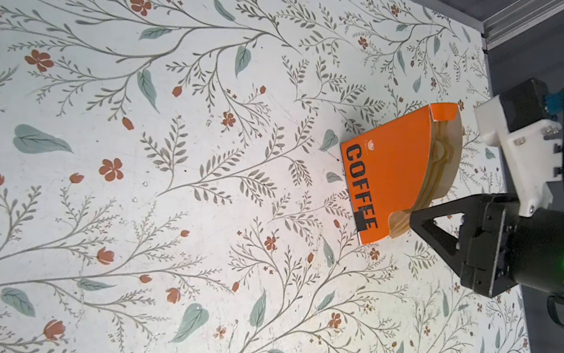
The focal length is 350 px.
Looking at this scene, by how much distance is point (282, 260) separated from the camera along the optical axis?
33.1cm

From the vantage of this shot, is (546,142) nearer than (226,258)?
Yes

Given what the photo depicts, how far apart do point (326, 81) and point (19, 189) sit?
299mm

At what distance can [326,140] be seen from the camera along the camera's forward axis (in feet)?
1.28

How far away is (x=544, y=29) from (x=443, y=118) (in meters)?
0.48

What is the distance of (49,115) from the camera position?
265mm

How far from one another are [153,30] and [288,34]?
14.0 centimetres

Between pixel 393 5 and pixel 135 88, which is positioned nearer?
pixel 135 88

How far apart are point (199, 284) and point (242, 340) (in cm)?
6.1

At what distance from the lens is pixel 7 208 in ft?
0.79

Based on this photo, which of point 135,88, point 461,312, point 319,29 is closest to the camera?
point 135,88

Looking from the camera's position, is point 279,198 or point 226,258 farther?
point 279,198

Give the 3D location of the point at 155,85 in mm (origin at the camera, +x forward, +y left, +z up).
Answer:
(308, 102, 67)

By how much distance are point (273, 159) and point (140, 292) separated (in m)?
0.16

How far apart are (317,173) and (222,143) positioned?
0.11m

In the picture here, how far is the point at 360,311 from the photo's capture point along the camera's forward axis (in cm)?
36.6

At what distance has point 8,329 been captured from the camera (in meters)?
0.22

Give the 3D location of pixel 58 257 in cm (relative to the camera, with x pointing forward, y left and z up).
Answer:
(24.6, 15.1, -5.3)

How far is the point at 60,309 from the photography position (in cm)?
23.9

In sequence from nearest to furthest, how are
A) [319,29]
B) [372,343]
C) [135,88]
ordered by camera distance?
[135,88]
[372,343]
[319,29]

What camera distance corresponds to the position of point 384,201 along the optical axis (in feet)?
1.17

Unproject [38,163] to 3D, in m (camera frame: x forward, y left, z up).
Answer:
(0.254, 0.164, 0.006)

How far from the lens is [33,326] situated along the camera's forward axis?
0.23 meters
